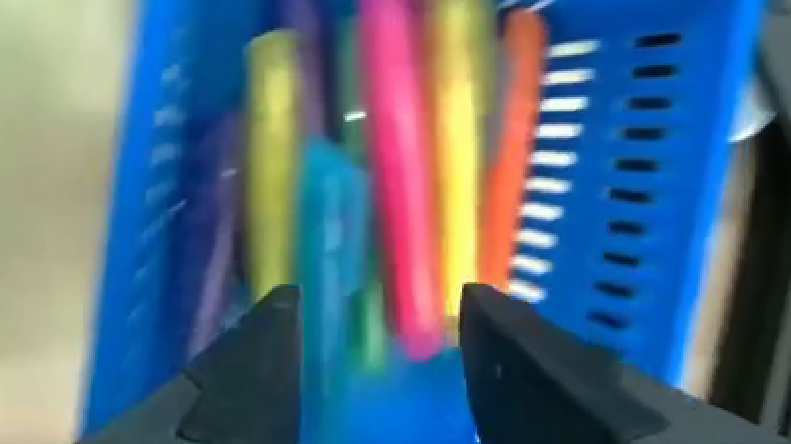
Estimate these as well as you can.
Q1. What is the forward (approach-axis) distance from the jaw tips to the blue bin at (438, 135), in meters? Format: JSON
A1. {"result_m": 0.046}

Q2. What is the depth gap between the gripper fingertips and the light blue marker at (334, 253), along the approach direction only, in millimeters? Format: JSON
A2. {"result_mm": 22}

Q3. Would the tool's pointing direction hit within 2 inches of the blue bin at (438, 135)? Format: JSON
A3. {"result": true}

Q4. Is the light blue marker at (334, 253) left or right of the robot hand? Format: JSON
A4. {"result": "left"}

